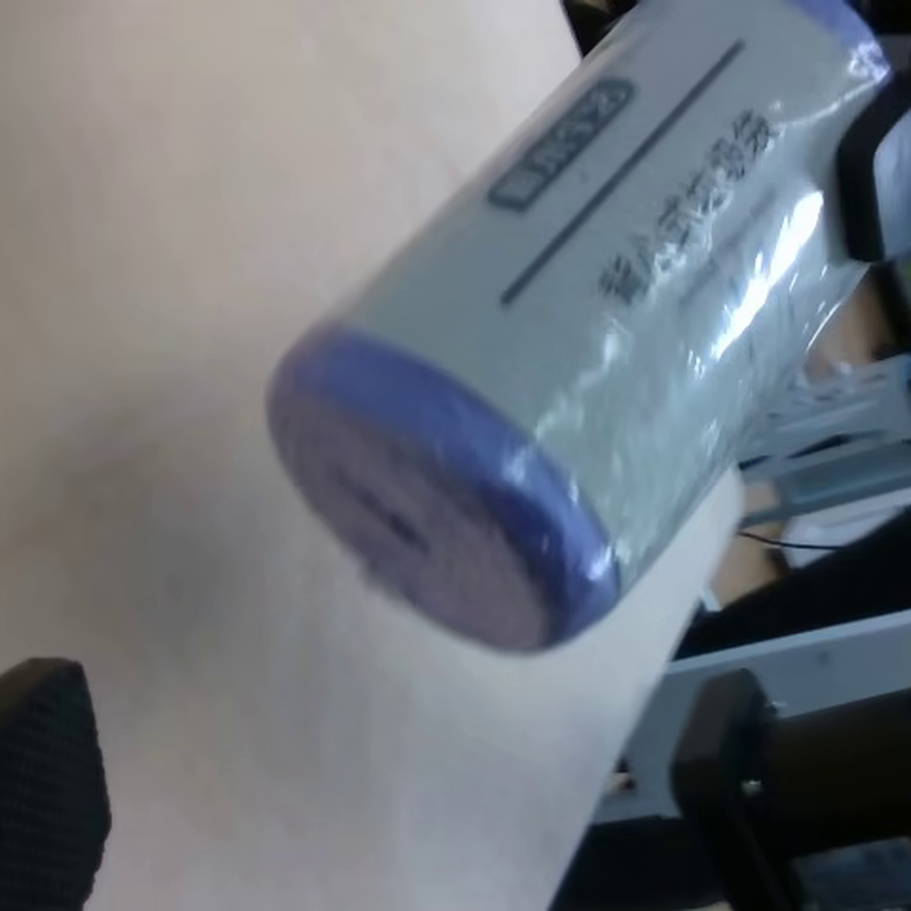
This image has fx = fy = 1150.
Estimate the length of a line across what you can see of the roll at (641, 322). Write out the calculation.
Physical size ~ 6.1 cm
Edge pixels: (486, 168), (743, 424)
Size in pixels = sqrt((743 - 486)**2 + (424 - 168)**2) = 363 px
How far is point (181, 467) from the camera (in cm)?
35.3
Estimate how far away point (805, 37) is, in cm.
20.3
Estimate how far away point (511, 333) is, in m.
0.17
